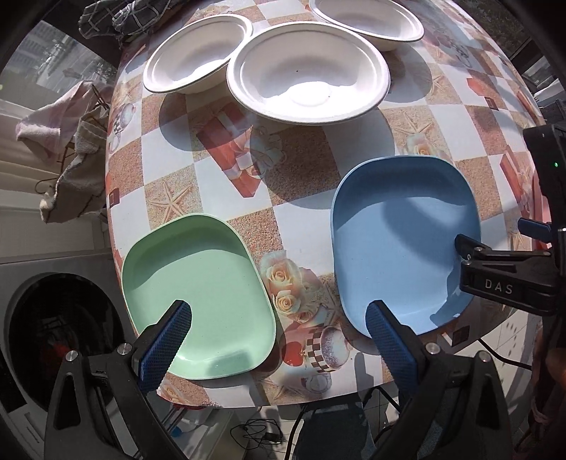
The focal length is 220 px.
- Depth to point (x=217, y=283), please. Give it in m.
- 0.182 m
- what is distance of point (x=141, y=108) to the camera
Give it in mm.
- 199 mm
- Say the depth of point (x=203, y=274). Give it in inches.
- 7.2 in
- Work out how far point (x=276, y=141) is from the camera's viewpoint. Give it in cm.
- 17.7 cm
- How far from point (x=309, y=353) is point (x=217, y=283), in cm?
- 10.3 cm
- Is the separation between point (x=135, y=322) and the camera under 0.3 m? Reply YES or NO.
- YES
